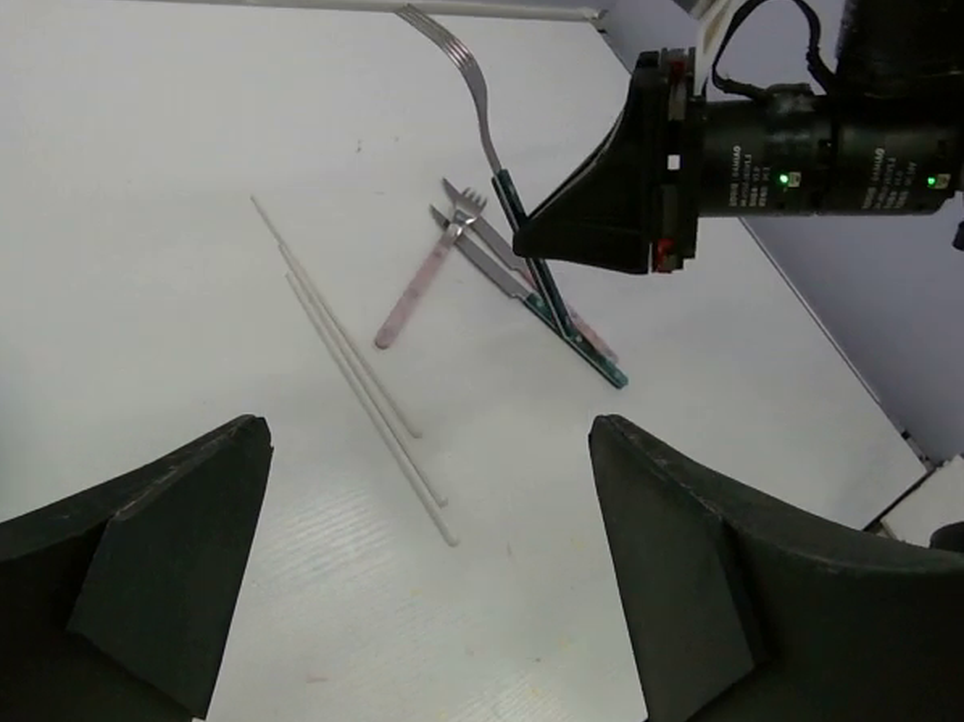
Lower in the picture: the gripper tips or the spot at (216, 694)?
The spot at (216, 694).
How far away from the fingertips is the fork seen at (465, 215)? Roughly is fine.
18 in.
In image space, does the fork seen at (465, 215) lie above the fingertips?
Yes.
